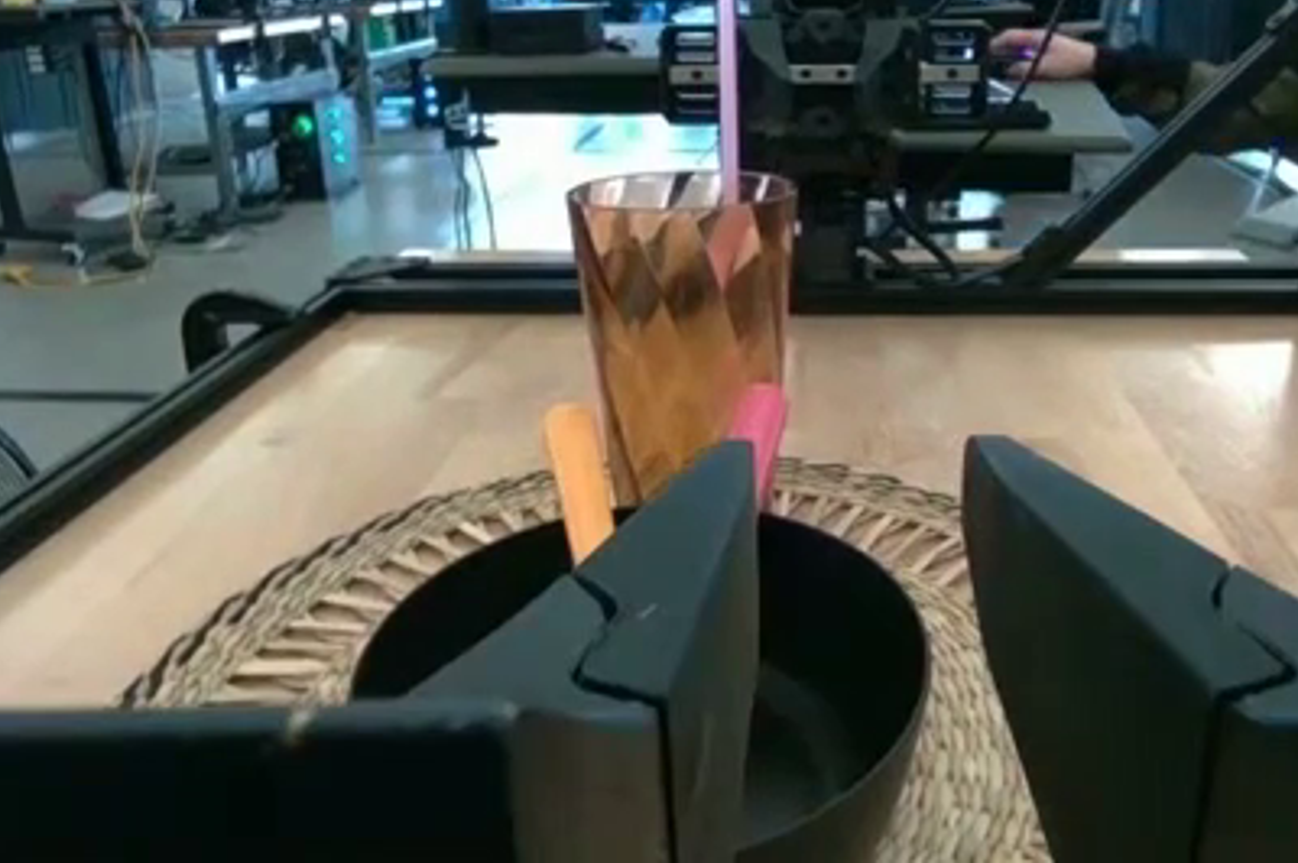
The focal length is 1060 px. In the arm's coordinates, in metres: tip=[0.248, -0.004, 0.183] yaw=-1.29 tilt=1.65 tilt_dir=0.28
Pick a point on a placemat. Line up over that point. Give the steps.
Placemat: at (267, 653)
Spot straight below the gripper: below the image
Offset right in the image: about -0.197 m
Offset up in the image: about 0.240 m
Image right, in the arm's axes = (cos(yaw), sin(yaw)) = (cos(-1.29), sin(-1.29)) = (0.277, -0.961)
Image up, in the arm's axes = (-sin(yaw), cos(yaw)) = (0.961, 0.277)
Move = offset right * image right + offset up * image up = -0.197 * (0.277, -0.961) + 0.240 * (0.961, 0.277) = (0.176, 0.256) m
Target = tip + move = (0.248, -0.004) + (0.176, 0.256) = (0.424, 0.252) m
Distance to move = sqrt(0.176^2 + 0.256^2) = 0.311 m
Already lined up (within 0.02 m)? 0.311 >= 0.02, so no
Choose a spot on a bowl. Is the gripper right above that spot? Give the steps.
Bowl: at (845, 634)
Spot straight below the gripper: below the image
Offset right in the image: about 0.015 m
Offset up in the image: about 0.194 m
Image right, in the arm's axes = (cos(yaw), sin(yaw)) = (cos(-1.29), sin(-1.29)) = (0.277, -0.961)
Image up, in the arm's axes = (-sin(yaw), cos(yaw)) = (0.961, 0.277)
Move = offset right * image right + offset up * image up = 0.015 * (0.277, -0.961) + 0.194 * (0.961, 0.277) = (0.191, 0.039) m
Target = tip + move = (0.248, -0.004) + (0.191, 0.039) = (0.439, 0.035) m
Distance to move = sqrt(0.191^2 + 0.039^2) = 0.195 m
Lined up (within 0.02 m)? 0.195 >= 0.02, so no
